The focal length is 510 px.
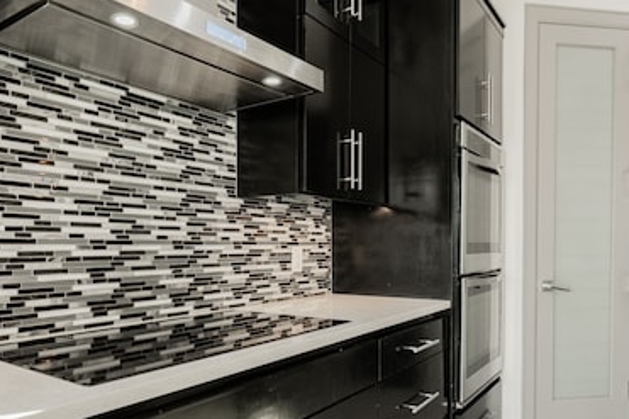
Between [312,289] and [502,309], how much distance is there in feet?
3.89

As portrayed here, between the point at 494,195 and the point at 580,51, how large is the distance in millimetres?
1083

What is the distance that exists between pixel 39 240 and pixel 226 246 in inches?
28.7

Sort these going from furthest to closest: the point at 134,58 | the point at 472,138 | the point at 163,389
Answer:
1. the point at 472,138
2. the point at 134,58
3. the point at 163,389

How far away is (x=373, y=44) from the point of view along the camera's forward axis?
245 centimetres

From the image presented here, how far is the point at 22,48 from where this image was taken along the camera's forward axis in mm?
1336

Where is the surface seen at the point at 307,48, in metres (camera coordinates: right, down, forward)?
(-0.03, -0.59, 1.95)

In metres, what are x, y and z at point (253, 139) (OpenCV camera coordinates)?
(-0.24, -0.27, 2.02)

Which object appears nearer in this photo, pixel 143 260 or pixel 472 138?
pixel 143 260

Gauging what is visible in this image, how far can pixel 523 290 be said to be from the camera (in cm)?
292

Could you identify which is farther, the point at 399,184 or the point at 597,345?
the point at 597,345

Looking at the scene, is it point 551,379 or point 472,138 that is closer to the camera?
point 472,138

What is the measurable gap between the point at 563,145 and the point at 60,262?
277cm

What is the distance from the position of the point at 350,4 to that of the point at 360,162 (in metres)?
0.65

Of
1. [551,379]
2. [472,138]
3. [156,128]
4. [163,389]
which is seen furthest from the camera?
[551,379]

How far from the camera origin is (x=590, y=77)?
10.2 feet

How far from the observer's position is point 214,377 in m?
1.04

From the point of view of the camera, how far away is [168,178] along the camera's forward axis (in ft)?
5.73

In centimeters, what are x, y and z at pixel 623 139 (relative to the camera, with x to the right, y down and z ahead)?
(181, -40, 307)

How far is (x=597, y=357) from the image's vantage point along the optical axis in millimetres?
2969

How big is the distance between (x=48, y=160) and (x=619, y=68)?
3.13m

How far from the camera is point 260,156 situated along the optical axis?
1.99 m

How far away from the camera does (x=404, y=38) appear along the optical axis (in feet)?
8.39
